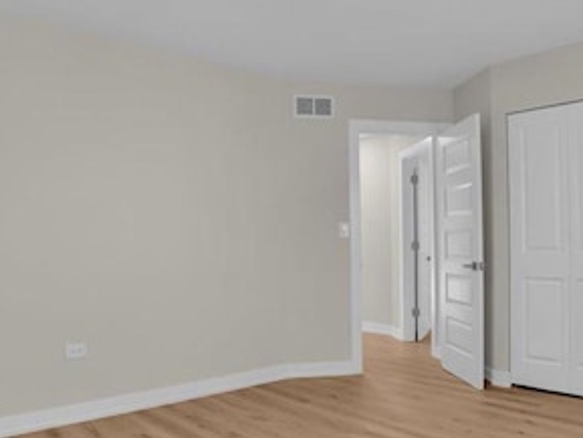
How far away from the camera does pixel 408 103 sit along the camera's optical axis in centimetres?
511

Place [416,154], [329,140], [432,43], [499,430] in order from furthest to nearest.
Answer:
[416,154] > [329,140] > [432,43] > [499,430]

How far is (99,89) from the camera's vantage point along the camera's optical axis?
3.94m

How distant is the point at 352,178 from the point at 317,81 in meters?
0.87

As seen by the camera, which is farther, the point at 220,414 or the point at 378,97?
the point at 378,97

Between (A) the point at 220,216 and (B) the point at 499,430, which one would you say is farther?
(A) the point at 220,216

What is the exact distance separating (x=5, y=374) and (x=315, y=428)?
186 cm

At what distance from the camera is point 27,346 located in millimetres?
3562

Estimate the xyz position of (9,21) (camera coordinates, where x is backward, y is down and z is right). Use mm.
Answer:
(-3592, -1178, -1677)

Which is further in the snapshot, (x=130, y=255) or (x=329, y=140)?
(x=329, y=140)

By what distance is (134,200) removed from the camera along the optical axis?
4065 mm

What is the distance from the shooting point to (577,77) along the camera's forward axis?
3.96 metres

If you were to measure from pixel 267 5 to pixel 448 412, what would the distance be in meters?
2.78

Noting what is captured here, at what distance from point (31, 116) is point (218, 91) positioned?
1.39 meters

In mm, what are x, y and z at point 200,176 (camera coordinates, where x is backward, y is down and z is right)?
(-4399, -314, -671)

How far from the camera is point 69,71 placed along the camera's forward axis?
381cm

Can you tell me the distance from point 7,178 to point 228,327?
6.14 feet

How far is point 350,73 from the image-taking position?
4.68 metres

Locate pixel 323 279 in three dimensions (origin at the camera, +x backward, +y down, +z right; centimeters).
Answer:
(-490, 52, 29)

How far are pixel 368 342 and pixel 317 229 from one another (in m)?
2.17

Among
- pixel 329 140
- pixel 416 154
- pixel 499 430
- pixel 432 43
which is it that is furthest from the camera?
pixel 416 154

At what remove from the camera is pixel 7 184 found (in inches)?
139

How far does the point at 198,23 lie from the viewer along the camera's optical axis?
3.68m
